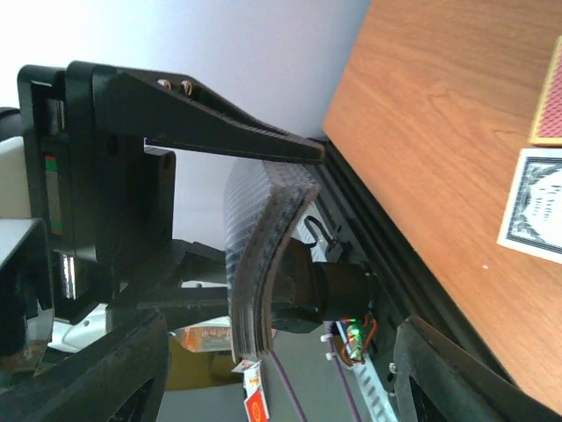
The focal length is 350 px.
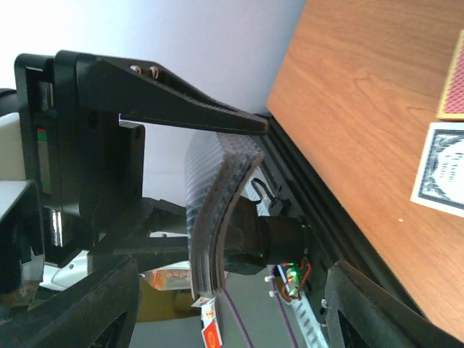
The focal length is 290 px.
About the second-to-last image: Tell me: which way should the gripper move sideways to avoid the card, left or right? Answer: left
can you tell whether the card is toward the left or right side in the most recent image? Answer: right
